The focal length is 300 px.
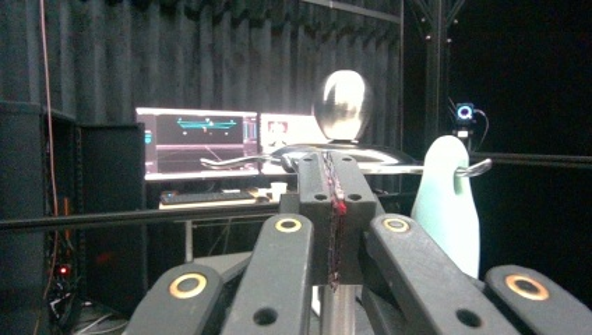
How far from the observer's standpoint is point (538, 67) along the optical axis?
1.111 m

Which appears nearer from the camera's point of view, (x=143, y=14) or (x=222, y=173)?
(x=222, y=173)

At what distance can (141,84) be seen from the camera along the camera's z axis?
1805 millimetres

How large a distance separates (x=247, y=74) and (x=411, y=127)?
1.132m

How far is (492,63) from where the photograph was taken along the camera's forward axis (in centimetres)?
126.2

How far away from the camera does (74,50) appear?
5.504 feet

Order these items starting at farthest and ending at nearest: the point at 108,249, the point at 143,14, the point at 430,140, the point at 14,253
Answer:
the point at 143,14
the point at 108,249
the point at 430,140
the point at 14,253

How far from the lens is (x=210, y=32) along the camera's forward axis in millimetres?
1925

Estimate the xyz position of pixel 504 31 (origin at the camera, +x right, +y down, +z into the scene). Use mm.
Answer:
(834, -546, 1201)

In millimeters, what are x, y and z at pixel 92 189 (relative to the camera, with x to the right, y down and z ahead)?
(-1089, 114, 1613)

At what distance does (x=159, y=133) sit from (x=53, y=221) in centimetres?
67.2

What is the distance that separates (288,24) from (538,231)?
6.071 feet

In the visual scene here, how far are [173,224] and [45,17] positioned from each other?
1303 millimetres

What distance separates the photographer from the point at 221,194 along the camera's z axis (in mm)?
1504

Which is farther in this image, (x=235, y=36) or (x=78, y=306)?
(x=235, y=36)

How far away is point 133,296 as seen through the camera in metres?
1.529

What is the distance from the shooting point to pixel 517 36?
116.2cm

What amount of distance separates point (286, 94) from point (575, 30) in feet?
4.959

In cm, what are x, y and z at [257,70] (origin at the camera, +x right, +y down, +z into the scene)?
(-26.1, -66.1, 205.2)

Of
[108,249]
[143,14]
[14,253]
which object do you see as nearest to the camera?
[14,253]

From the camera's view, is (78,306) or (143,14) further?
(143,14)

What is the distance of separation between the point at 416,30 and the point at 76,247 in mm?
2076

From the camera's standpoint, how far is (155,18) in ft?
5.916
